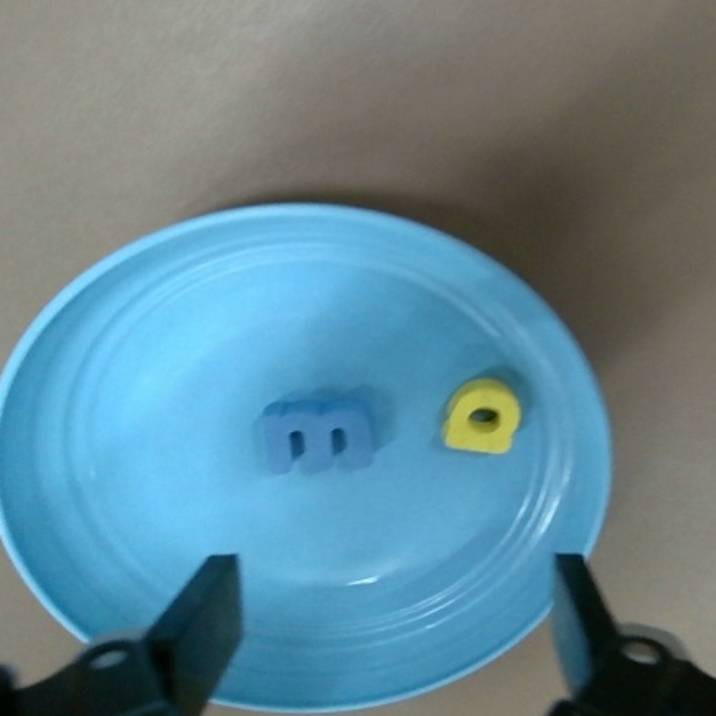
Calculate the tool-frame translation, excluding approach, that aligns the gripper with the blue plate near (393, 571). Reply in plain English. The gripper should go 0.007 meters to the left and 0.035 meters down.
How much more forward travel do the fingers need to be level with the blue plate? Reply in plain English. Estimated 0.078 meters.
